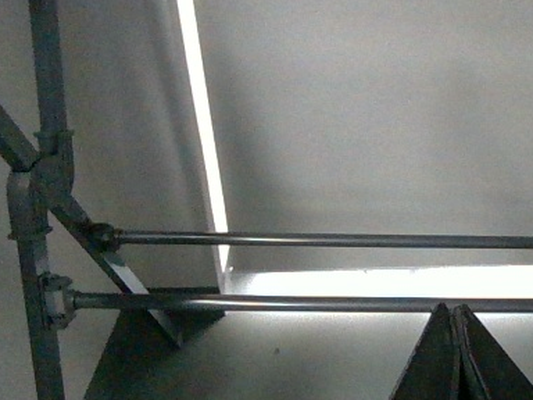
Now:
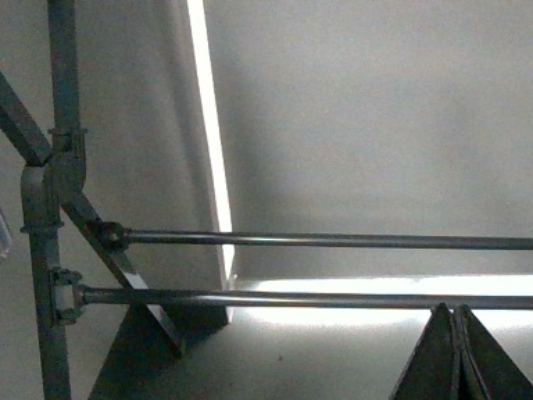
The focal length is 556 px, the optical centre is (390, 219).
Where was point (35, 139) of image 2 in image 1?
[19, 145]
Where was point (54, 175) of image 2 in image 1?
[41, 180]
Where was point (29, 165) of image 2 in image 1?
[15, 171]
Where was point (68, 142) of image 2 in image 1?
[55, 145]
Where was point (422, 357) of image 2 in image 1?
on the gripper
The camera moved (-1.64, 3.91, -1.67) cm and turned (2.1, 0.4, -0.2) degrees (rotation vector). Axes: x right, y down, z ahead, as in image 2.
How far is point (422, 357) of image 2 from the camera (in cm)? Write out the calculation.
Match in image 1: it moves with the camera, so can't triangulate
Depth by eye ≈ 8.3 cm
